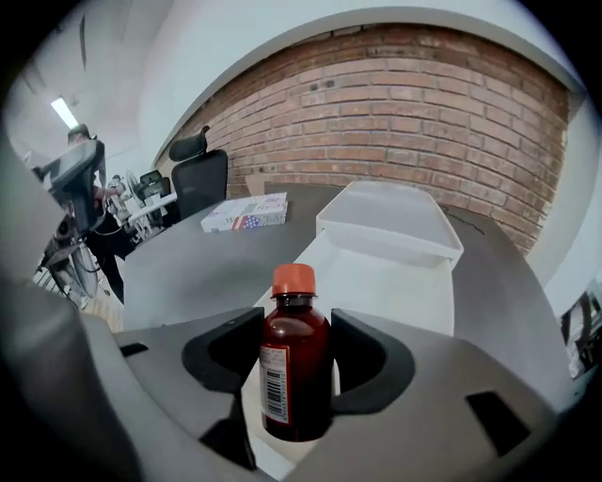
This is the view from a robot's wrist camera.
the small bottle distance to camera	75 mm
